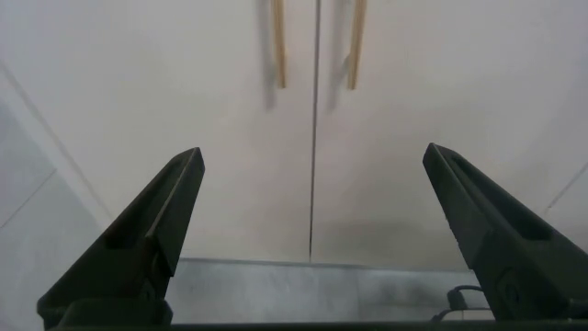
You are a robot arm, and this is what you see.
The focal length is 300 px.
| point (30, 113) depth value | 42.7 cm |
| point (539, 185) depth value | 47.4 cm |
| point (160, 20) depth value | 32.1 cm |
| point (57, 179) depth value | 52.5 cm |
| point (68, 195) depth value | 55.3 cm |
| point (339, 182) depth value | 49.5 cm |
